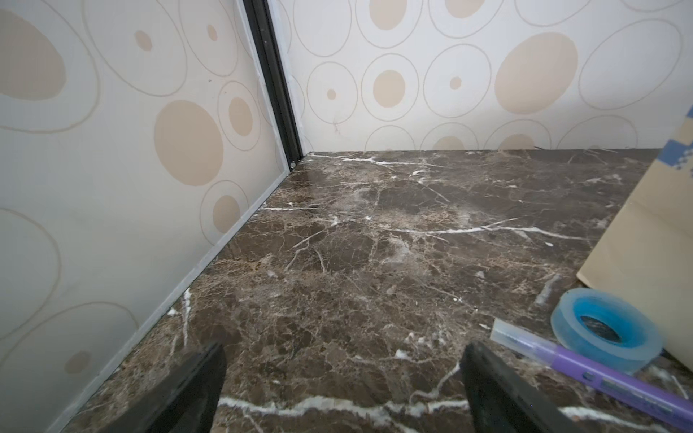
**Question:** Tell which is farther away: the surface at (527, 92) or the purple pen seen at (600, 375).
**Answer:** The surface at (527, 92).

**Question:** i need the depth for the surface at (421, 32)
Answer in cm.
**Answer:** About 38.2 cm.

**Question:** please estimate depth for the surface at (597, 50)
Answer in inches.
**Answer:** About 13.4 in.

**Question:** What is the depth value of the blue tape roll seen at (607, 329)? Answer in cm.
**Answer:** About 17.3 cm.

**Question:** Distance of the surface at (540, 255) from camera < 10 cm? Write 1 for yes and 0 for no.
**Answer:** 0

